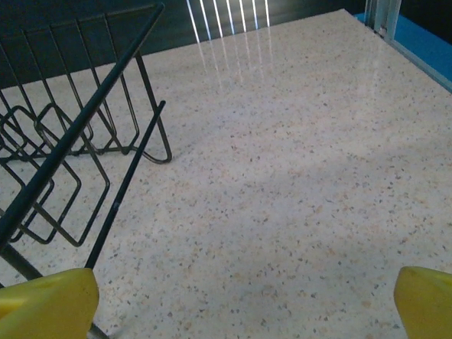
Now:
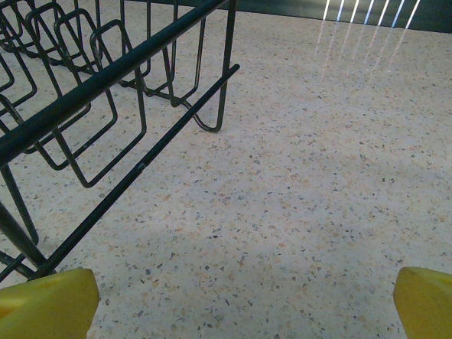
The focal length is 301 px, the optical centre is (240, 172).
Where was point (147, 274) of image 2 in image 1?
hidden
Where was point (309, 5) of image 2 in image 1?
[181, 35]
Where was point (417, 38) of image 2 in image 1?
[277, 32]
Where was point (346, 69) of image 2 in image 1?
[218, 79]
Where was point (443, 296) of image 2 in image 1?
on the gripper
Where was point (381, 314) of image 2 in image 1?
[250, 267]
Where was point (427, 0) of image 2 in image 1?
out of view
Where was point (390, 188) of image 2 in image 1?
[256, 165]
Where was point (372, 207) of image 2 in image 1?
[242, 186]
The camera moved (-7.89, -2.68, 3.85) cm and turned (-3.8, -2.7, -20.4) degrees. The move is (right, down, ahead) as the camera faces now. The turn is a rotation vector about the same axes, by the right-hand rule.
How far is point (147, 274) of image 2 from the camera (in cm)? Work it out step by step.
In image 1: hidden, so can't triangulate
Estimated depth ≈ 16.7 cm
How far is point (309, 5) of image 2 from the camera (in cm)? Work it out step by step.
In image 1: (181, 35)
Lens distortion: small
Without the rotation = (181, 35) rotated by (3.8, 2.7, 20.4) degrees = (250, 1)
Parallax in x = 250 − 309 = -59 px
Pixels from centre = 250 − 240 = 10 px
Depth = (focal length × move right − pixels from centre × move ahead) / parallax = (301 × (-7.89) − 10 × 3.85) / (-59) = (-2374.89 − 38.5) / (-59) = -2413.39 / (-59) = 40.9 cm
